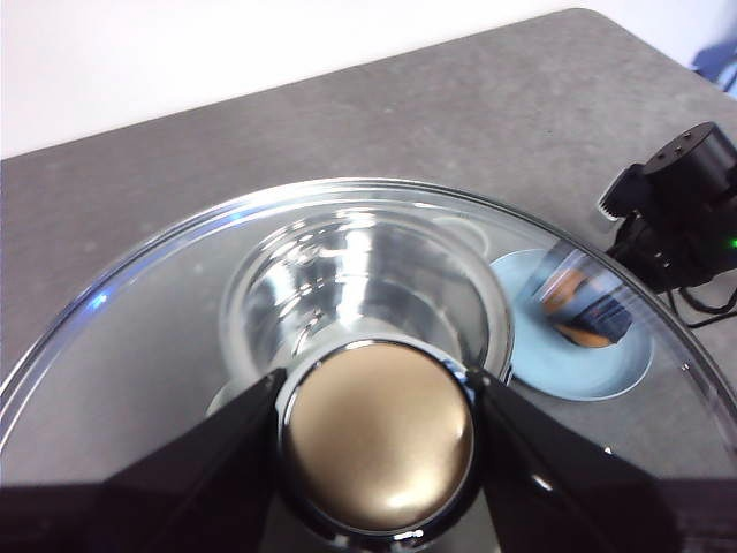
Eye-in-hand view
(1) The point at 212,452 closer than the point at 83,61?
Solution: Yes.
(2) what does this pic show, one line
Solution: A wrist-camera view of a glass lid over a metal pot on a grey table, with a blue plate off to the right.
(3) What is the depth value of the plate near 582,370? Round it.
Solution: 56 cm.
(4) Estimate the real-world distance between the plate near 582,370 and the point at 609,44. Round it.
Solution: 74 cm.
(5) Find the real distance, not the image one, between the point at 212,452 and the point at 204,67. Round it.
Solution: 77 cm.
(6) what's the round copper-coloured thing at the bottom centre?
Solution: a lid knob
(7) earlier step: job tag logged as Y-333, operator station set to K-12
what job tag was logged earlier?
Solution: The job tag logged was Y-333.
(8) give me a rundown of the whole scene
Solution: A clear glass lid with a round knob is up close to the camera, above a shiny metal pot on a dark grey table. To the right is a light-blue plate with an orange and dark item on it. A black robotic-looking device reaches in from the right edge.
